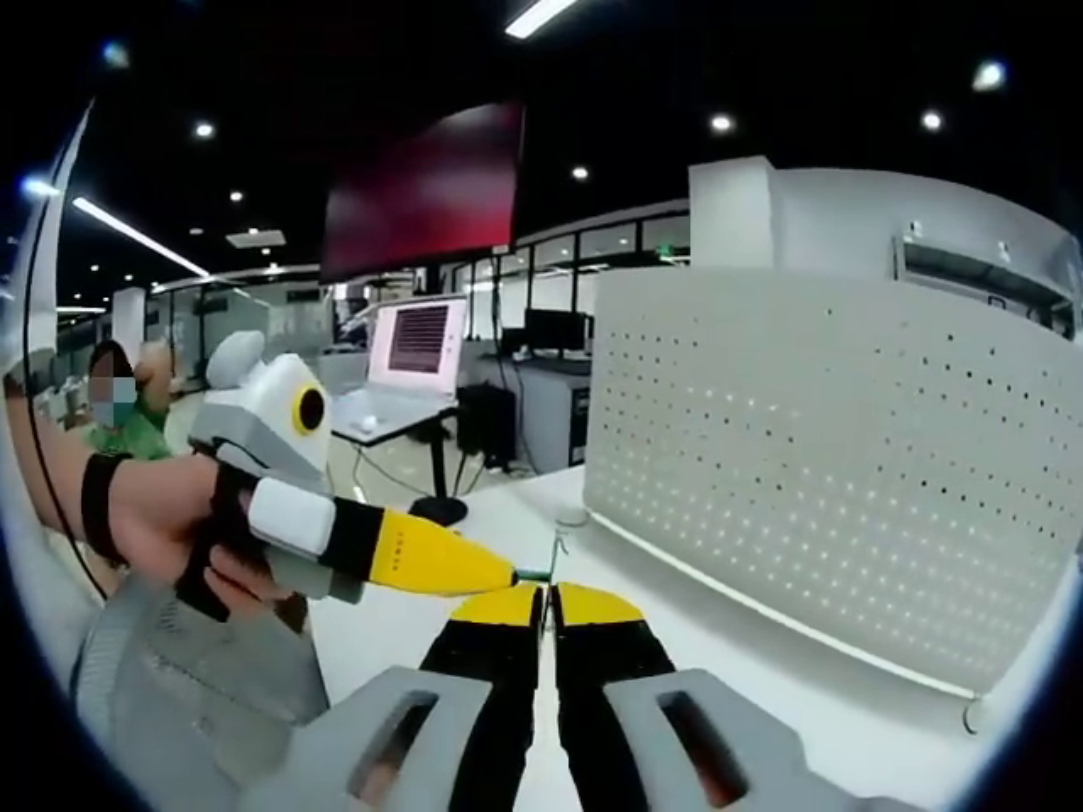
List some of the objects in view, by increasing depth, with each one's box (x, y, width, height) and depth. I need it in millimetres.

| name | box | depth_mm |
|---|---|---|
| large wall-mounted screen | [322, 103, 201, 180] | 571 |
| white laptop | [332, 294, 135, 149] | 801 |
| black office chair | [457, 384, 59, 88] | 2609 |
| black computer monitor | [525, 310, 60, 42] | 2878 |
| black computer monitor | [498, 328, 30, 29] | 2913 |

